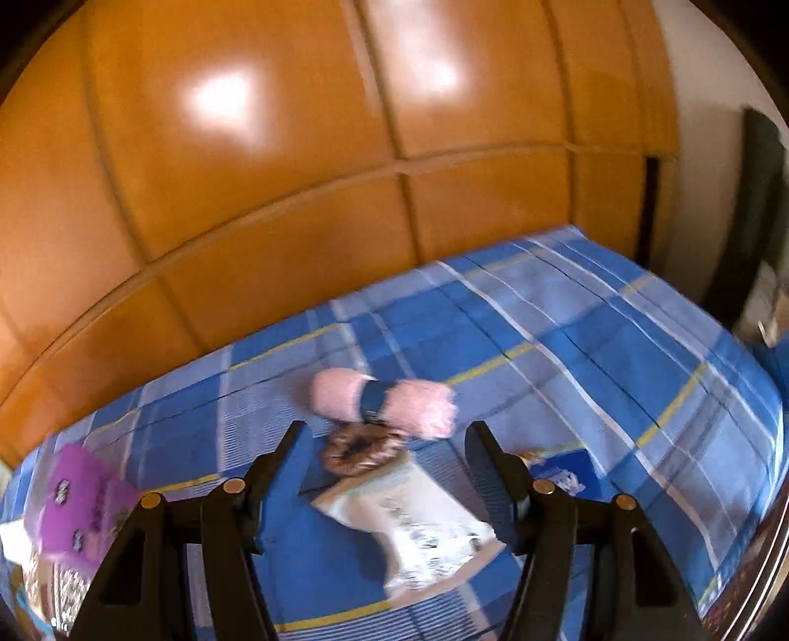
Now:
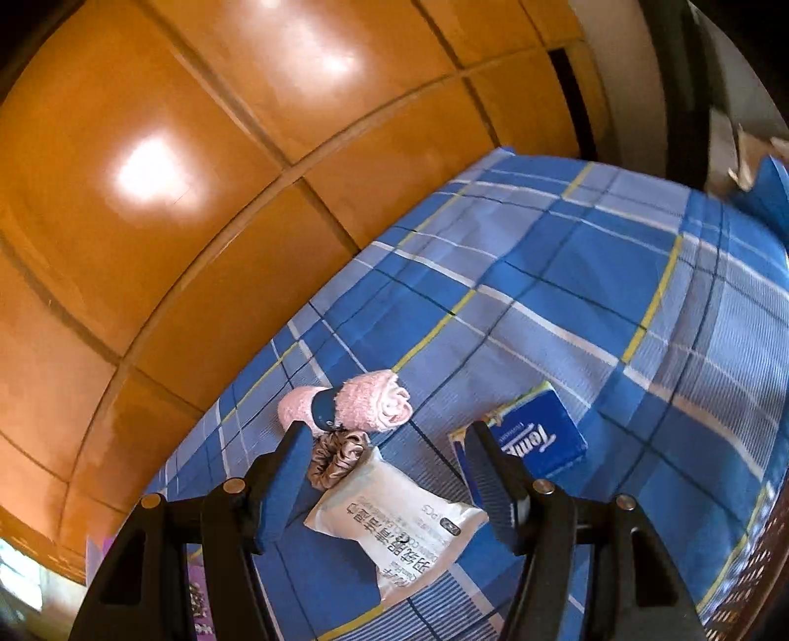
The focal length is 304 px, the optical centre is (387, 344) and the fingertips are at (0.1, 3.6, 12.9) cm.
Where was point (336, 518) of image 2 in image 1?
[357, 508]
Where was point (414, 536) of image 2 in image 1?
[442, 544]
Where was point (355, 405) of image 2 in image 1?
[408, 405]
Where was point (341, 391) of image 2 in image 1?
[396, 388]
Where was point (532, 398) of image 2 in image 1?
[570, 451]
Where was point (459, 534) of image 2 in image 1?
[481, 551]
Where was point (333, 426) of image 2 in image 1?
[373, 417]
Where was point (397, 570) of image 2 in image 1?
[417, 573]
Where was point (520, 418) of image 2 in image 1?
[557, 464]
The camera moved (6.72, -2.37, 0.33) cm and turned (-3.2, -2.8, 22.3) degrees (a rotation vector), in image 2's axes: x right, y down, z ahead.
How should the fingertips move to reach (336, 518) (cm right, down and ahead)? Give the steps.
Match in image 1: (357, 508)
Lens distortion: too large to triangulate
Estimated depth ≈ 17.7 cm
Right of the camera ≈ -3.4 cm
Down from the camera ≈ 11.6 cm
From the fingertips = (right, down, depth) − fingertips = (-3.4, 11.6, 17.7) − (0.1, 3.6, 12.9) = (-3.5, 8.0, 4.8) cm
Between the fingers? no
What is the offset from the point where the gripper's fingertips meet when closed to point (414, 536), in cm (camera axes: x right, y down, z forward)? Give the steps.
Match in image 1: (442, 544)
Lens distortion: too large to triangulate
Estimated depth ≈ 15.3 cm
Right of the camera ≈ 1.6 cm
Down from the camera ≈ 11.3 cm
From the fingertips = (right, down, depth) − fingertips = (1.6, 11.3, 15.3) − (0.1, 3.6, 12.9) = (1.5, 7.7, 2.4) cm
Between the fingers? no
